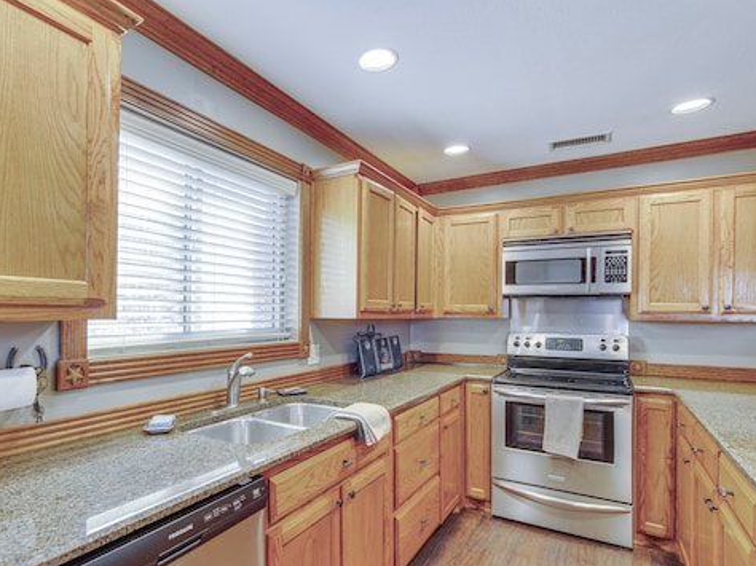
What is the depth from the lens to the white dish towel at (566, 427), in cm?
271.7
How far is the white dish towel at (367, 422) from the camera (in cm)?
189.7
